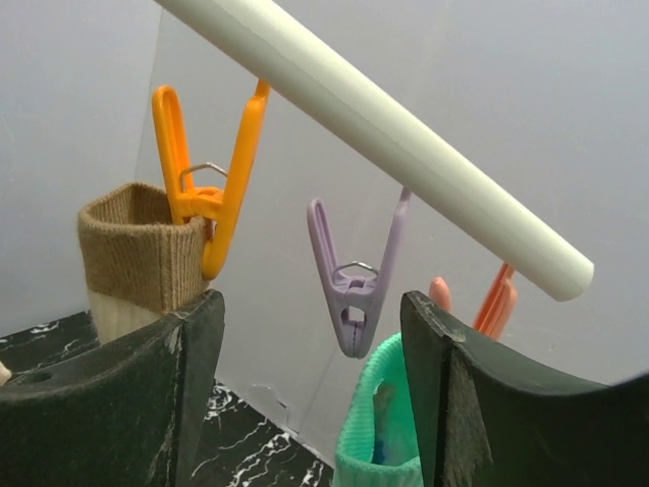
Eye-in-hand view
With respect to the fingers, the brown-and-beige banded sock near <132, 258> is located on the left.
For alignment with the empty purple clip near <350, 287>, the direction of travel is right.
